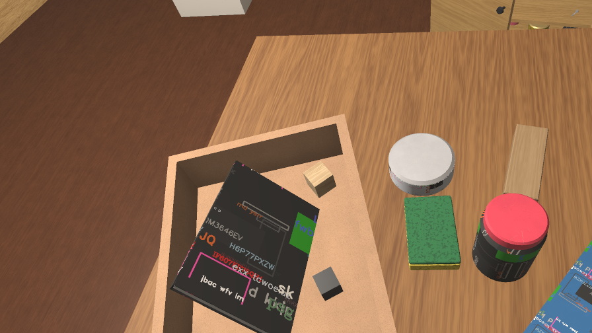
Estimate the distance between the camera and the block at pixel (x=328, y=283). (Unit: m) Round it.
0.49 meters.

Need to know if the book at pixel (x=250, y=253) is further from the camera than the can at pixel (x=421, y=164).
No.

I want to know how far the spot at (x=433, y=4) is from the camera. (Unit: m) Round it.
Depth: 1.88 meters.

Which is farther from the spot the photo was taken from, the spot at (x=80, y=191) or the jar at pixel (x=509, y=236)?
The spot at (x=80, y=191) lies farther out.

